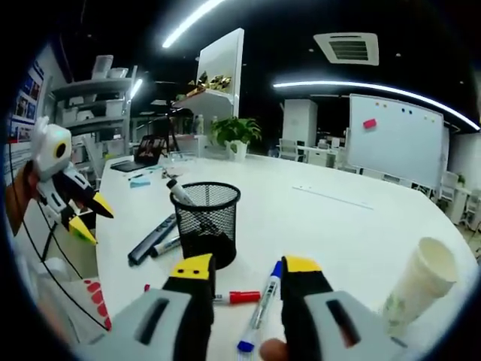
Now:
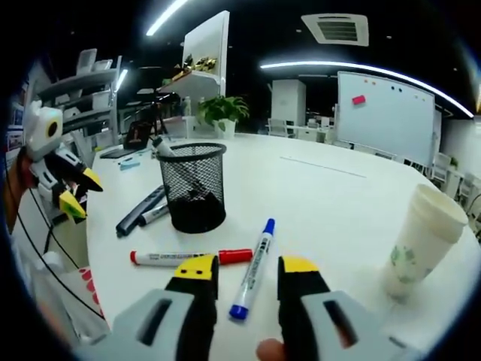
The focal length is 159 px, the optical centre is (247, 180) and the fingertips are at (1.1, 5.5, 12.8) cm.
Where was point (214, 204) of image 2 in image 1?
[226, 243]
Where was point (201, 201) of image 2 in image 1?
[211, 235]
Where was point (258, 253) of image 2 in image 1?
[266, 297]
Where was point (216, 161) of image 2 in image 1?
[230, 209]
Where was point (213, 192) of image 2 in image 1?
[225, 233]
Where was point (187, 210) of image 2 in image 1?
[198, 245]
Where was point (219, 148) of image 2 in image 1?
[234, 193]
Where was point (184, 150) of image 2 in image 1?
[198, 189]
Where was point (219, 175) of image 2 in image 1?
[232, 220]
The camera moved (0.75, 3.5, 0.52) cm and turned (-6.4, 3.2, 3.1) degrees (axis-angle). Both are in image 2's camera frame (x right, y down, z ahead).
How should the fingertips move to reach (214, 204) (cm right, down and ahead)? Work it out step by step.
Match in image 1: (226, 243)
Lens distortion: too large to triangulate
Depth ≈ 18.6 cm
Right of the camera = (x − centre x) × depth / focal length = (214 − 247) × 18.6 / 159 = -3.9 cm
Down from the camera = (y − centre y) × depth / focal length = (204 − 180) × 18.6 / 159 = 2.8 cm
Offset = (right, down, depth) − fingertips = (-3.9, 2.8, 18.6) − (1.1, 5.5, 12.8) = (-5.0, -2.7, 5.8) cm
Is that point where the fingertips would close? no
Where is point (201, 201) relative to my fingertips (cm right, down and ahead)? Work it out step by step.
Match in image 1: (211, 235)
Lens distortion: too large to triangulate
Depth ≈ 17.3 cm
Right of the camera ≈ -5.3 cm
Down from the camera ≈ 2.3 cm
Offset = (right, down, depth) − fingertips = (-5.3, 2.3, 17.3) − (1.1, 5.5, 12.8) = (-6.4, -3.2, 4.5) cm
Is that point where the fingertips would close? no
